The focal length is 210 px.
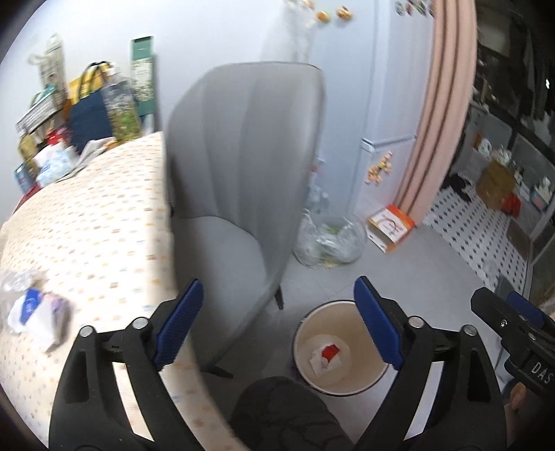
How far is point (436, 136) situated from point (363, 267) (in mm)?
811

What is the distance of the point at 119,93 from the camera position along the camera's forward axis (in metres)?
0.365

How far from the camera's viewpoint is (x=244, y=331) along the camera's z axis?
1.472ft

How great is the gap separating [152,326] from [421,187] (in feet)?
4.392

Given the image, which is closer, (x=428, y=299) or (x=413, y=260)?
(x=428, y=299)

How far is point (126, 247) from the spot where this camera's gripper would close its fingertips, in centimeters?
19.7

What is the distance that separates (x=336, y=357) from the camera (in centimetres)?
58.3

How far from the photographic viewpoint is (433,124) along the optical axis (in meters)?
0.799

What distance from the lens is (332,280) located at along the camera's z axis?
0.998 m

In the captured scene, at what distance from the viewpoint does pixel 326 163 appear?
105.8 centimetres

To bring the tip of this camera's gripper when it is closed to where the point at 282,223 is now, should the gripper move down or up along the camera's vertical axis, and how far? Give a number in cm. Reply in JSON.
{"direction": "up", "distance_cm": 3.1}

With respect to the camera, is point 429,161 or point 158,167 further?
point 429,161

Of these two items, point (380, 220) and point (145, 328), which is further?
point (380, 220)

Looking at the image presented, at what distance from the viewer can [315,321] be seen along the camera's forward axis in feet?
1.697

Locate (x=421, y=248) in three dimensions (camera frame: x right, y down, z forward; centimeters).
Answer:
(90.6, 16.9, 111.3)

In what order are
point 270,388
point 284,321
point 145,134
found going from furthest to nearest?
1. point 284,321
2. point 145,134
3. point 270,388

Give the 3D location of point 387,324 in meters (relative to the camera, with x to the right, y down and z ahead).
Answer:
(0.043, 0.041, 0.069)

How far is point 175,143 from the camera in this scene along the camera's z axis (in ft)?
1.797

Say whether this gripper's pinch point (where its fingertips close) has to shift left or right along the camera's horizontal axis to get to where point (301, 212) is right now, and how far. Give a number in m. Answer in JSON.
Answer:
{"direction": "right", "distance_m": 0.046}

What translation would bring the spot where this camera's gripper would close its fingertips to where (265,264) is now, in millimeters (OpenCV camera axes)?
(-30, 75, 417)

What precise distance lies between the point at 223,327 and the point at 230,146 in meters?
0.451

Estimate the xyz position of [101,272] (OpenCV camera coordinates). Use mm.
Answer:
(-203, 59, 180)

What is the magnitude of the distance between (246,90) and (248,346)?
2.974ft

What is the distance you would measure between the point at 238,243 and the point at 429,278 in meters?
1.081

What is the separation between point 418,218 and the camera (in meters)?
1.139

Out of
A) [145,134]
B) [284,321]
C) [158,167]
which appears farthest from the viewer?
[284,321]

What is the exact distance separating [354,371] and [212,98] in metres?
0.917
